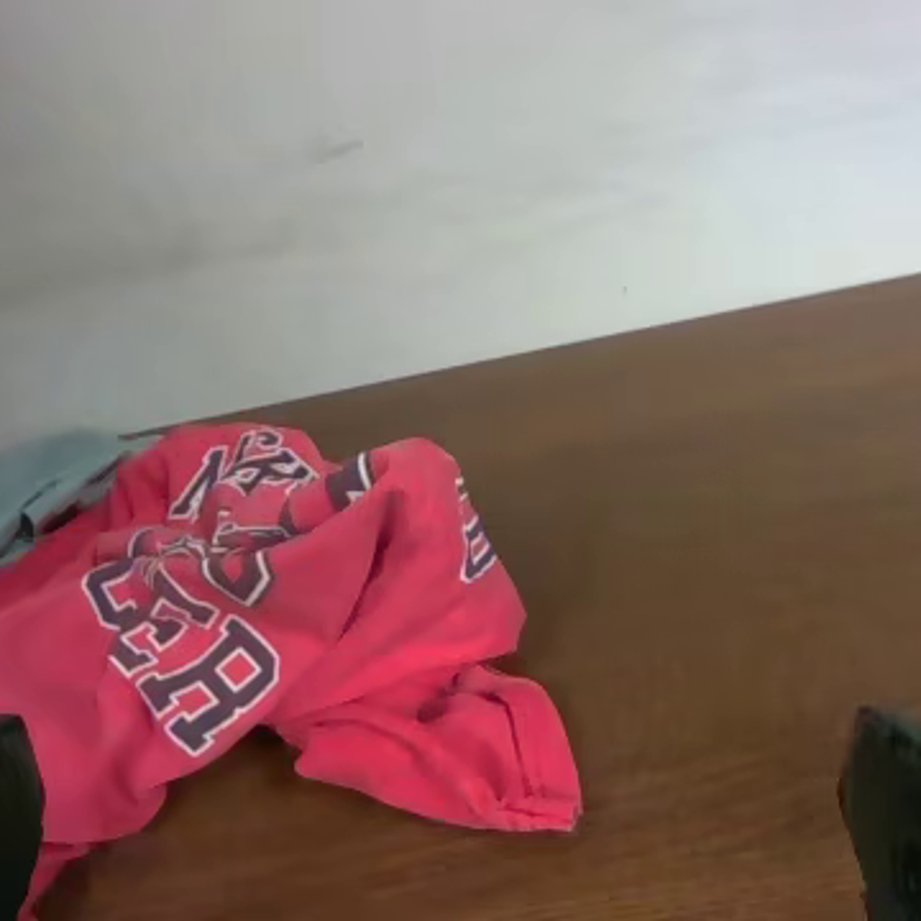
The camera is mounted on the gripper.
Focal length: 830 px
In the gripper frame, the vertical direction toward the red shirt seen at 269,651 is down.
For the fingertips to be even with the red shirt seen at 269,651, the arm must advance 6.4 inches.
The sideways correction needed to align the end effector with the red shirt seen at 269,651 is 2.5 inches left.
